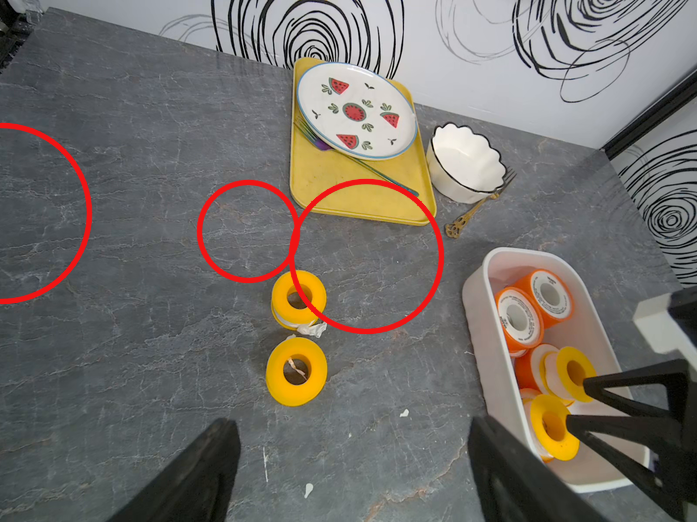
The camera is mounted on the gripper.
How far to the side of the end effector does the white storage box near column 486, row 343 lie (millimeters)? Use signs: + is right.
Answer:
+157
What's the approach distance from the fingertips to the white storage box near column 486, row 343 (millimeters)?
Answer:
203
